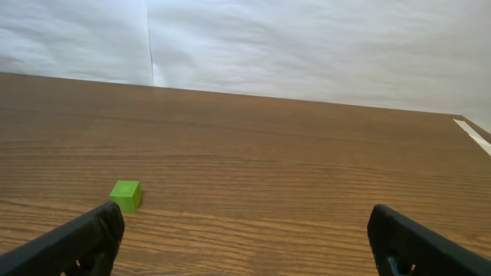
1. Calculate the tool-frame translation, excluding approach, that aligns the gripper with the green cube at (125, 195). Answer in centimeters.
14.4 cm left; 12.4 cm down
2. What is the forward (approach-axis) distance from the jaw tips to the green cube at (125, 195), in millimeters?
roughly 154 mm
